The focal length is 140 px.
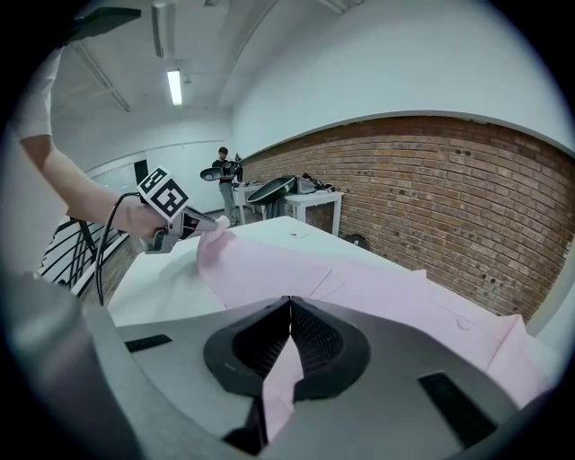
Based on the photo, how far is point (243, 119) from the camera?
8.232ft

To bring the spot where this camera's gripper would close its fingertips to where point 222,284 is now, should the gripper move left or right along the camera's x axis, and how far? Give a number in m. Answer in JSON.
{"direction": "left", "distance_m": 0.118}

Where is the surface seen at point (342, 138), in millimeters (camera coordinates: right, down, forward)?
(507, -913, 1125)

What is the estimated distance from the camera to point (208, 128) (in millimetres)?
2862

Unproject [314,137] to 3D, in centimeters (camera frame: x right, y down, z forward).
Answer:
(27.1, -110.5, 139.2)

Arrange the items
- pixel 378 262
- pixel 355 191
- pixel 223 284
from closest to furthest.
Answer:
pixel 223 284, pixel 378 262, pixel 355 191

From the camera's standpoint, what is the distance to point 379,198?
102.8cm

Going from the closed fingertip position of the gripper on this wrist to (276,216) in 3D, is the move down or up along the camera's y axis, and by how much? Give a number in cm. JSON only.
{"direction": "up", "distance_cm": 20.6}

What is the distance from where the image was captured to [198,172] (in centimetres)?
312.3

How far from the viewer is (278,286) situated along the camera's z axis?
0.218 meters

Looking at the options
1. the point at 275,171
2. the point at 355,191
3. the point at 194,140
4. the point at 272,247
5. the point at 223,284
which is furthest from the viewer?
the point at 194,140

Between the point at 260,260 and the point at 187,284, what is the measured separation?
0.159 m

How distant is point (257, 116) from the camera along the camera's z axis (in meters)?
1.987

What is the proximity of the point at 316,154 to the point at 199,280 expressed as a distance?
5.377ft

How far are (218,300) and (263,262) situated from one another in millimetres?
119

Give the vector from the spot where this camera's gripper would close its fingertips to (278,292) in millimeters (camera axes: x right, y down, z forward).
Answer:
(-12, 43, 98)

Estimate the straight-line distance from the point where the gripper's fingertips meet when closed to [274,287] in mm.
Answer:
117

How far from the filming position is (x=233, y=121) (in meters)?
3.050

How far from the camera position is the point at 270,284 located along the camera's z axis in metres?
0.224

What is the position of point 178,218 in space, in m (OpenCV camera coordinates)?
(-0.214, -0.025, 0.214)

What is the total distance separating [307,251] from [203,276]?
0.237 m

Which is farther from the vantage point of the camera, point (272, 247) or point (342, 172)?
point (342, 172)

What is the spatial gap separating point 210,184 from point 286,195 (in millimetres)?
3364

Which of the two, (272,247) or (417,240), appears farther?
(417,240)

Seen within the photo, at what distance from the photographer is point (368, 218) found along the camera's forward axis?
116.0 cm

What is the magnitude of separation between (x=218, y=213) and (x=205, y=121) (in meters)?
2.651

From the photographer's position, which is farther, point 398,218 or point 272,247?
point 398,218
